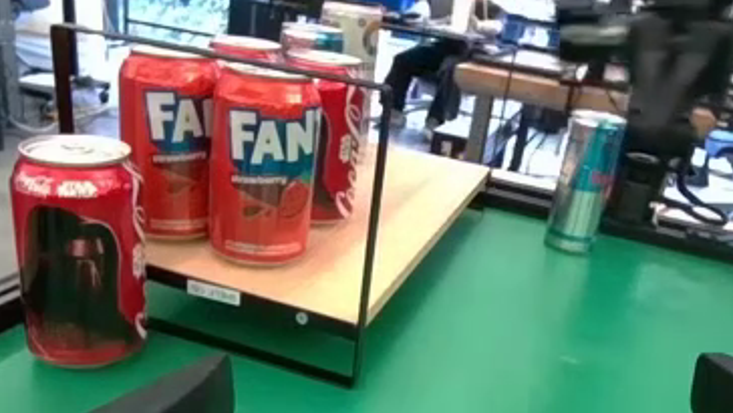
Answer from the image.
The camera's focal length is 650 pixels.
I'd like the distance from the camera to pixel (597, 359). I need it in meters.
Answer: It's roughly 0.472 meters from the lens.
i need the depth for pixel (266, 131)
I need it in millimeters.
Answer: Looks like 392 millimeters.
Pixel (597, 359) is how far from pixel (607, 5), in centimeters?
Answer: They're about 25.6 centimeters apart.
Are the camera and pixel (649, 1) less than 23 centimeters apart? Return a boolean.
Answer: False
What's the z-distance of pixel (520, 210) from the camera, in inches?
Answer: 31.5 inches, roughly.
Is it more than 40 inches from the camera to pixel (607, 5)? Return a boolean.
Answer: False
